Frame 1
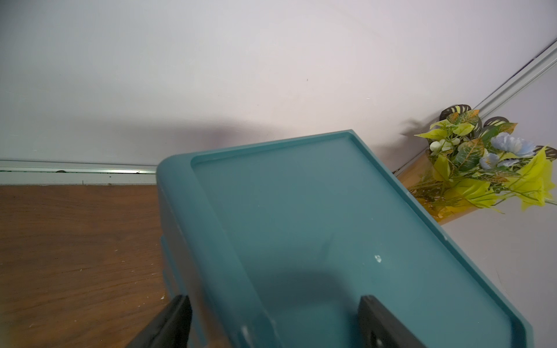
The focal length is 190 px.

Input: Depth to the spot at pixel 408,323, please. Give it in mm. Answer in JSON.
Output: {"value_mm": 108}
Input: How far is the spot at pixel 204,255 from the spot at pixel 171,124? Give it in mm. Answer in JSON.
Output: {"value_mm": 268}
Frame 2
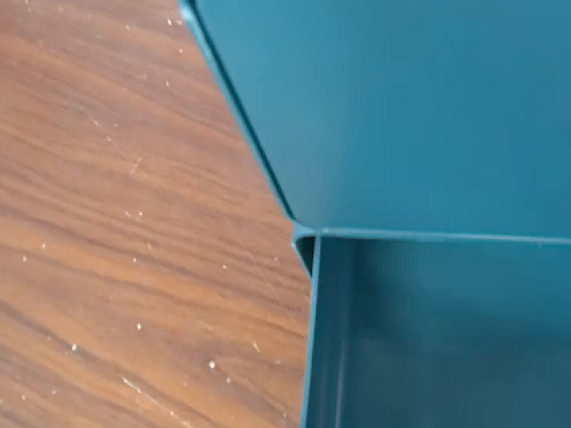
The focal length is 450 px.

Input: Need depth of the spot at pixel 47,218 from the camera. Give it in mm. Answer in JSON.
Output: {"value_mm": 245}
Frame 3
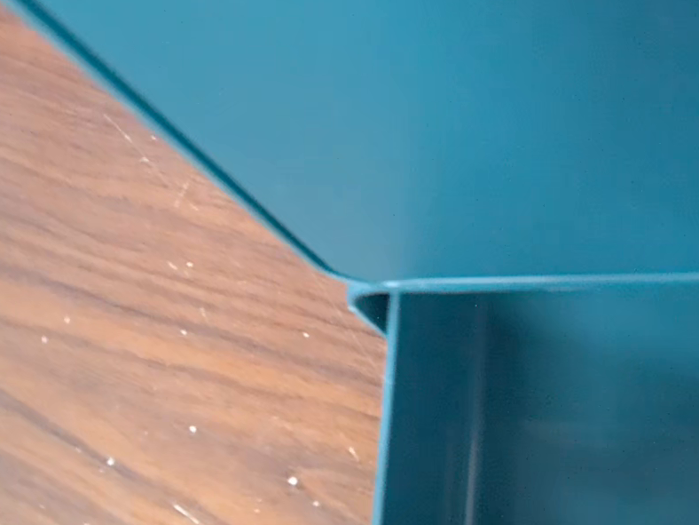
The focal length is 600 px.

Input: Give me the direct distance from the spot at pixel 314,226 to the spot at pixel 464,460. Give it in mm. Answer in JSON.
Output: {"value_mm": 88}
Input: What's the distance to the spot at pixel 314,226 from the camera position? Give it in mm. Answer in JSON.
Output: {"value_mm": 85}
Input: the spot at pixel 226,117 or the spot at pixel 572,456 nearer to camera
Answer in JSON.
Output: {"value": "spot at pixel 226,117"}
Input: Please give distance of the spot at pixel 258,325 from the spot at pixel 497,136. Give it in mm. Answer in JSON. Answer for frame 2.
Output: {"value_mm": 141}
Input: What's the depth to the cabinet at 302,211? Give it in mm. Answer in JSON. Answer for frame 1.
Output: {"value_mm": 126}
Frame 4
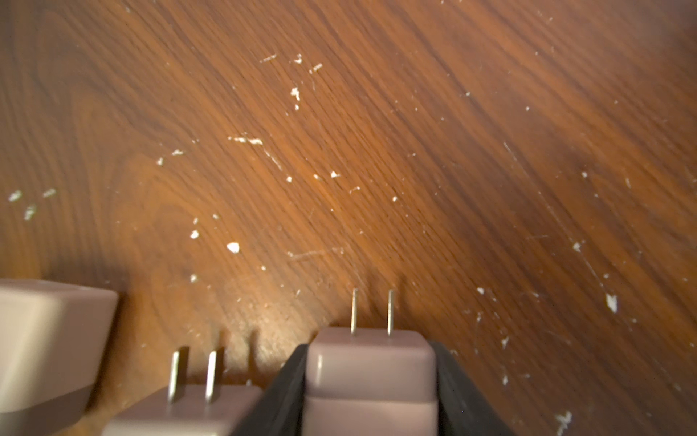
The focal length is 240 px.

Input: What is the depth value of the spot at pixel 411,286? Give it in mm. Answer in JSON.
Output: {"value_mm": 104}
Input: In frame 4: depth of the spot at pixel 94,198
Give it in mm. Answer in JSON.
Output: {"value_mm": 112}
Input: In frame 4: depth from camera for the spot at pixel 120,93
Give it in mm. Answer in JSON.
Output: {"value_mm": 124}
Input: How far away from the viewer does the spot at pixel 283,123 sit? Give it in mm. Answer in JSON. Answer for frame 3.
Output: {"value_mm": 67}
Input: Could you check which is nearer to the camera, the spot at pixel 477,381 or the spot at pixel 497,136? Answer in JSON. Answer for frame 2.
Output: {"value": "spot at pixel 497,136"}
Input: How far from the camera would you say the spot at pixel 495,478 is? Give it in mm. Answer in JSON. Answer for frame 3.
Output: {"value_mm": 147}
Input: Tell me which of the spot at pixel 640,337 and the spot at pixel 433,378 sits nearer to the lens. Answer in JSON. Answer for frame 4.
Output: {"value": "spot at pixel 433,378"}
